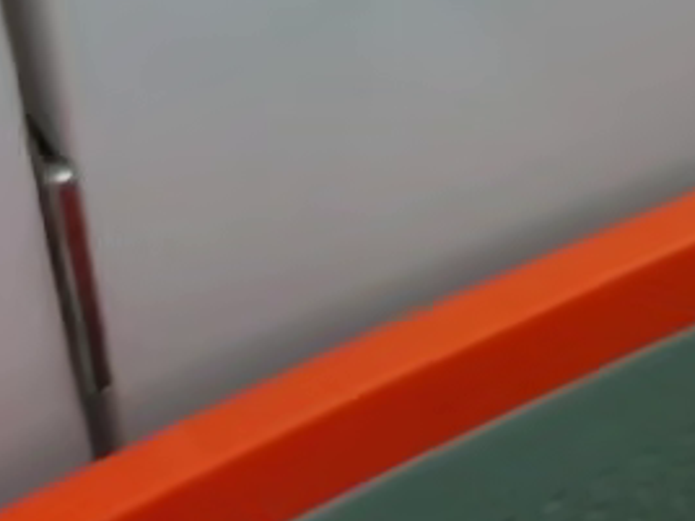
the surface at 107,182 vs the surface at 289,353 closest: surface at 107,182
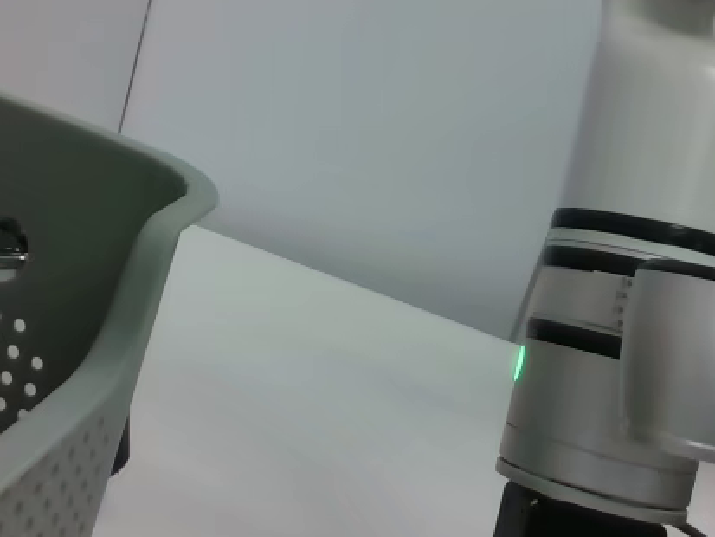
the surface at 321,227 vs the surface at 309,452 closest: surface at 309,452
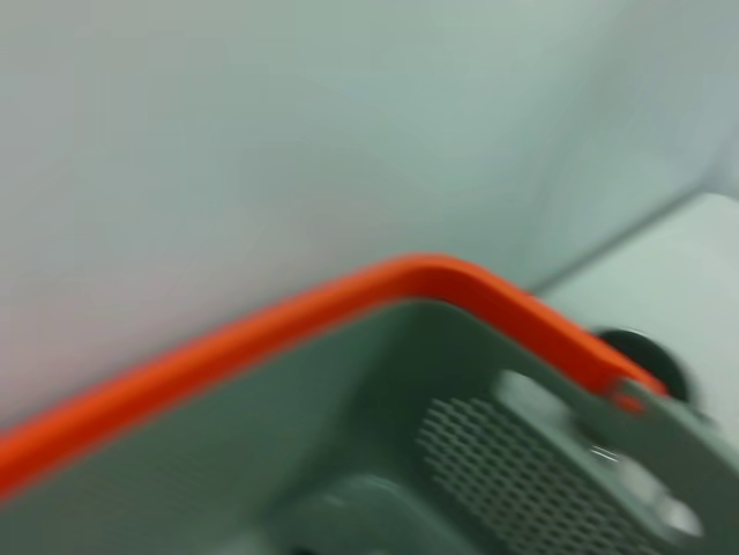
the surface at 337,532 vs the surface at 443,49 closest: surface at 443,49
